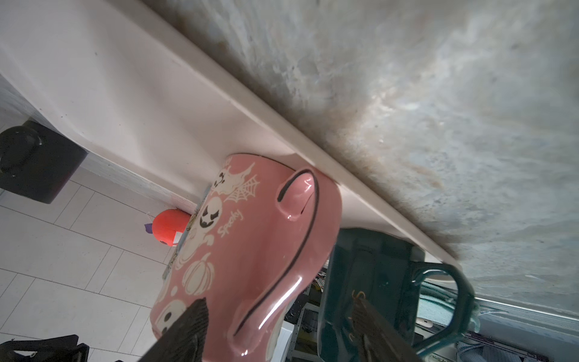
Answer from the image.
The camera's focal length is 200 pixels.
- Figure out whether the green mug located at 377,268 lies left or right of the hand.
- right
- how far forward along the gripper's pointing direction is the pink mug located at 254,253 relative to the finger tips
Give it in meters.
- about 0.030 m
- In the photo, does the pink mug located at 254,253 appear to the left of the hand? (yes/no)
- yes
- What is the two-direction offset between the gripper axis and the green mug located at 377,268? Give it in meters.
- 0.081 m to the right, 0.043 m down
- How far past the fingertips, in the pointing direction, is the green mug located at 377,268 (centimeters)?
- about 6.5 cm
